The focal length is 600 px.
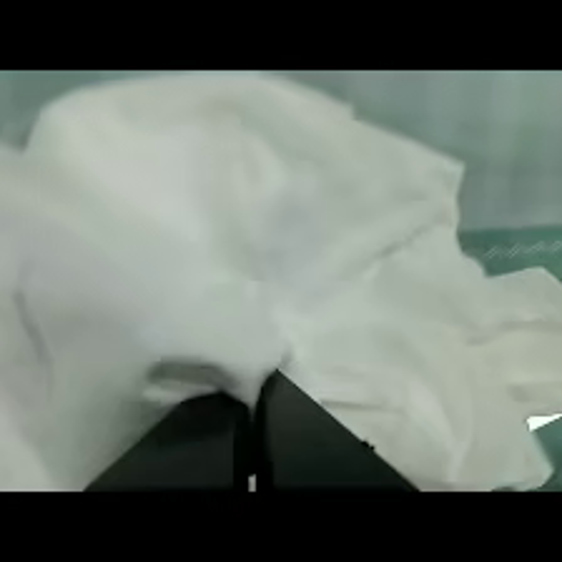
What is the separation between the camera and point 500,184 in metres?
0.496

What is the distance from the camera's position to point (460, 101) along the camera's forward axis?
44.7 cm

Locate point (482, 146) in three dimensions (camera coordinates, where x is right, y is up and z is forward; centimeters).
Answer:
(17.3, 11.3, 47.2)

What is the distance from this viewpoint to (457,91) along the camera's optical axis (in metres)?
0.443

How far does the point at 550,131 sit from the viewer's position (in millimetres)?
517

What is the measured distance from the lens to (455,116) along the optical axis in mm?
447

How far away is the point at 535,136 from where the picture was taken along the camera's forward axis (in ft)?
1.659

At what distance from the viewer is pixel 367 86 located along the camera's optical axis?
392 millimetres

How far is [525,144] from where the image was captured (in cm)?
50.1

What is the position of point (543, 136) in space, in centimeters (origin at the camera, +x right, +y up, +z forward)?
(23.9, 13.1, 51.2)

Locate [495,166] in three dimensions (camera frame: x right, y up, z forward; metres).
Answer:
(0.189, 0.100, 0.487)

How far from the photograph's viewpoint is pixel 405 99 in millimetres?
414
